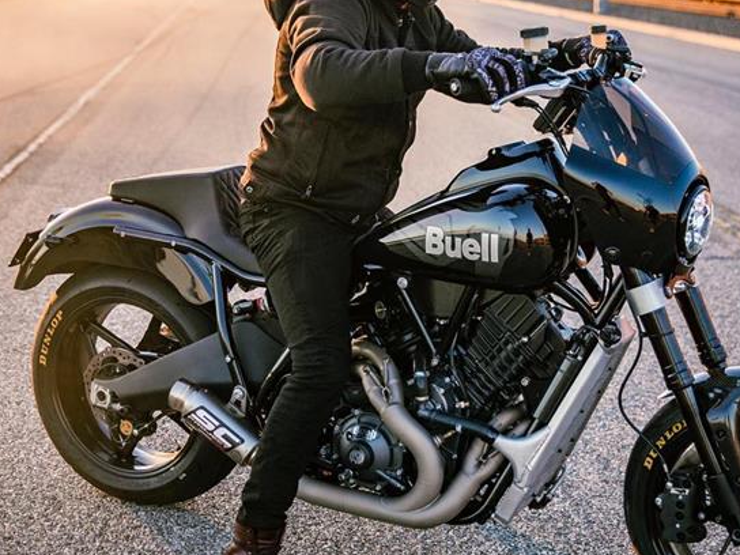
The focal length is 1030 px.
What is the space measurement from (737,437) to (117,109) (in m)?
11.1

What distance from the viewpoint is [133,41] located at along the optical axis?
830 inches

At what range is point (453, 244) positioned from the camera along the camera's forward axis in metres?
2.88

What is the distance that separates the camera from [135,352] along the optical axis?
12.3 ft

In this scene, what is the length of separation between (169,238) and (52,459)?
3.81ft

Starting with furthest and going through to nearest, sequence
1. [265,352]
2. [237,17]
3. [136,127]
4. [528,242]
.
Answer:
[237,17] > [136,127] > [265,352] > [528,242]

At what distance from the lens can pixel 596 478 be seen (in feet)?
13.1

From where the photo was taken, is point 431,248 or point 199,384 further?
point 199,384

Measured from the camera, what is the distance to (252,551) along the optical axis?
3.12 meters

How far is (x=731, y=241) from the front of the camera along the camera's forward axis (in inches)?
296

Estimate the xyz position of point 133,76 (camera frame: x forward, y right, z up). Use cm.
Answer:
(1590, -361, 308)

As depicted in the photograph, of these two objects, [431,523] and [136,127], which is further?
[136,127]

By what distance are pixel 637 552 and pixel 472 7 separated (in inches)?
1504

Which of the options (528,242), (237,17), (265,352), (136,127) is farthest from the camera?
(237,17)

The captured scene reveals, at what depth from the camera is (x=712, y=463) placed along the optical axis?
282 cm

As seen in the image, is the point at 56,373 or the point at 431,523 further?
the point at 56,373

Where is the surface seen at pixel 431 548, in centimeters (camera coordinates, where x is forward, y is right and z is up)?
(350, 21, -92)

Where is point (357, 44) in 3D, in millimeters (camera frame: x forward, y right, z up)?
(2874, -36, 654)

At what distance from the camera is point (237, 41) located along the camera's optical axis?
21569mm

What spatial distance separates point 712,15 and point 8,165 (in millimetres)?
32213

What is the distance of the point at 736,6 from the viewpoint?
1652 inches

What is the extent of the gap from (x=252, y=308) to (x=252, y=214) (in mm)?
377

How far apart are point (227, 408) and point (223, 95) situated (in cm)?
1114
